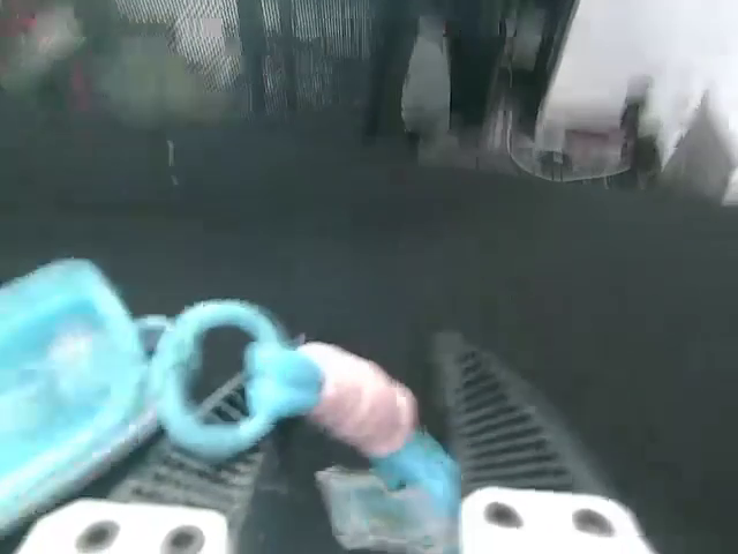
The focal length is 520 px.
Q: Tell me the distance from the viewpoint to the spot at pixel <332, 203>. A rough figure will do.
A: Around 404 millimetres.
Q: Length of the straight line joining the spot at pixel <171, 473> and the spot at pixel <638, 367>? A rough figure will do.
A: Around 281 millimetres.
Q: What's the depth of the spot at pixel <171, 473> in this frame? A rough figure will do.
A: Around 86 millimetres.
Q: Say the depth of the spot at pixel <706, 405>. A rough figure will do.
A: Around 282 millimetres.
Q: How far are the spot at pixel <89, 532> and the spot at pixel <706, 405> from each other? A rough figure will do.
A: Around 303 millimetres.
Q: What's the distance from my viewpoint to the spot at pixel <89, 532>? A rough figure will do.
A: Around 73 millimetres.
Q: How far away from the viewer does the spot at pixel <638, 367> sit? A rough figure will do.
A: Around 299 millimetres.
